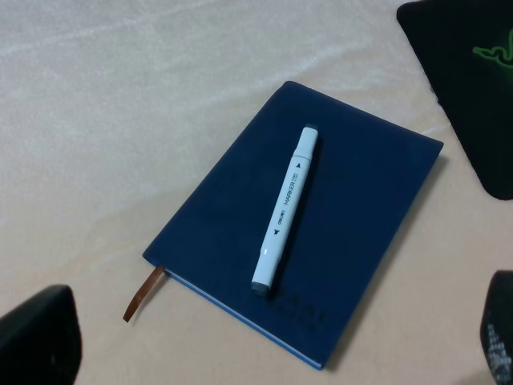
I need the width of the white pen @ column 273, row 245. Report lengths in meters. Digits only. 0.016
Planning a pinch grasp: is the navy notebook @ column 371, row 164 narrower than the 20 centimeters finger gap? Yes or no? Yes
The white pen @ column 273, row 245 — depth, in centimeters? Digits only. 34.7
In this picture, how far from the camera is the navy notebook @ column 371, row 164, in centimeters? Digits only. 39.7
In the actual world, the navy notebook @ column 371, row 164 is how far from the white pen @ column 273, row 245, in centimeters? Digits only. 11.3
